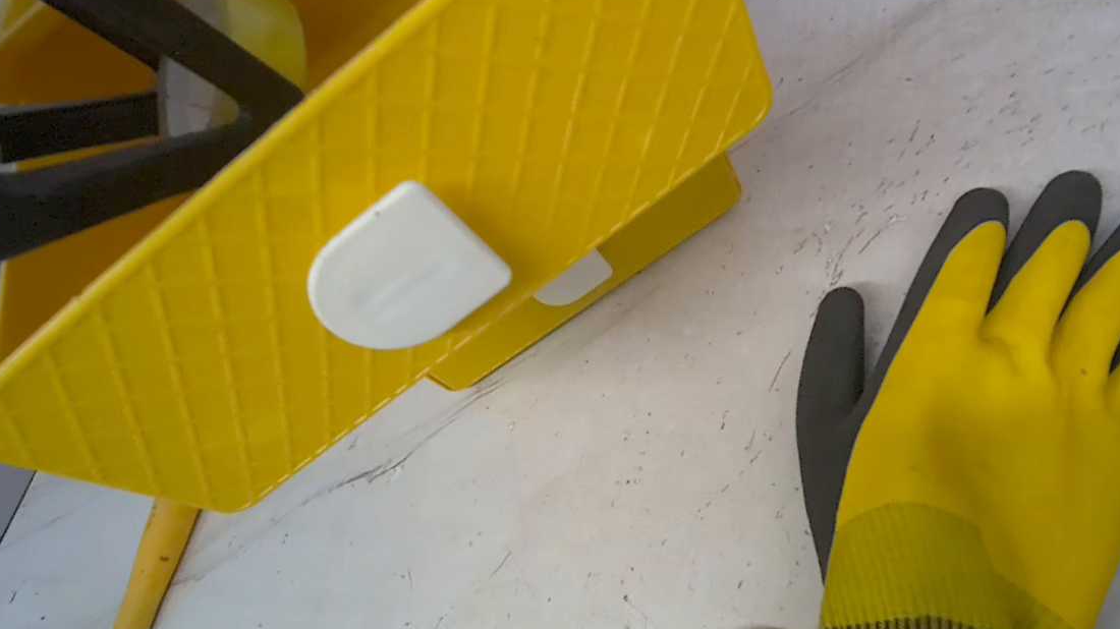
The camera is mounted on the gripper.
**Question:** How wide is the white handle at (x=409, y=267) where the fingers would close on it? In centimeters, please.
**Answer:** 3.8

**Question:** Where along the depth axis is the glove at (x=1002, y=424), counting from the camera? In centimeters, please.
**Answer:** 22.9

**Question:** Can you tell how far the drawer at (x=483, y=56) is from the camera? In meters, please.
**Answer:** 0.128

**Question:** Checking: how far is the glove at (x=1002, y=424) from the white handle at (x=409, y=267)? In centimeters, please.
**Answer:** 19.1

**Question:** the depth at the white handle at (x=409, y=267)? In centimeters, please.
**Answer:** 14.5

